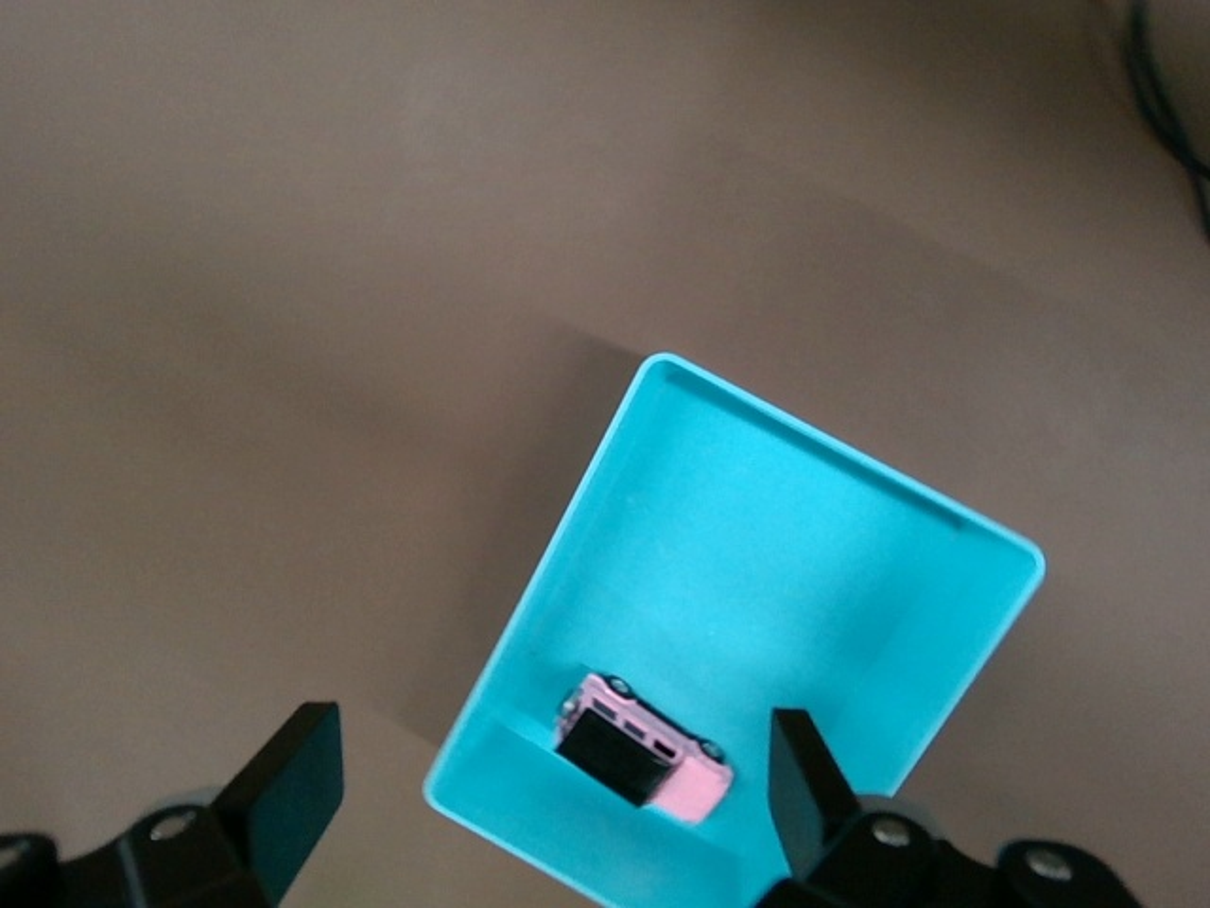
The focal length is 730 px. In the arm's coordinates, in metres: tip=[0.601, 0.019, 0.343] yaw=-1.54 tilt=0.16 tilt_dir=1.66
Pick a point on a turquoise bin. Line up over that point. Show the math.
Turquoise bin: pixel (795, 568)
Spot straight below the gripper: (669, 480)
Offset right in the picture ≈ 0.085 m
Offset up in the picture ≈ -0.061 m
Picture right, in the arm's axes = (cos(yaw), sin(yaw)) = (cos(-1.54), sin(-1.54)) = (0.031, -1.000)
Picture up, in the arm's axes = (-sin(yaw), cos(yaw)) = (1.000, 0.031)
Move = offset right × picture right + offset up × picture up = 0.085 × (0.031, -1.000) + (-0.061) × (1.000, 0.031) = (-0.058, -0.087) m
Target = tip + move = (0.601, 0.019) + (-0.058, -0.087) = (0.543, -0.068) m
Length of the move = √((-0.058)² + (-0.087)²) = 0.105 m
Lined up before the move (within 0.02 m)? 0.105 ≥ 0.02, so no
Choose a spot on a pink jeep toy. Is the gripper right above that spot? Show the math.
Pink jeep toy: pixel (643, 748)
Spot straight below the gripper: (669, 480)
Offset right in the picture ≈ -0.015 m
Offset up in the picture ≈ -0.176 m
Picture right, in the arm's axes = (cos(yaw), sin(yaw)) = (cos(-1.54), sin(-1.54)) = (0.031, -1.000)
Picture up, in the arm's axes = (-sin(yaw), cos(yaw)) = (1.000, 0.031)
Move = offset right × picture right + offset up × picture up = -0.015 × (0.031, -1.000) + (-0.176) × (1.000, 0.031) = (-0.176, 0.010) m
Target = tip + move = (0.601, 0.019) + (-0.176, 0.010) = (0.425, 0.029) m
Length of the move = √((-0.176)² + 0.010²) = 0.176 m
Lined up (within 0.02 m)? 0.176 ≥ 0.02, so no
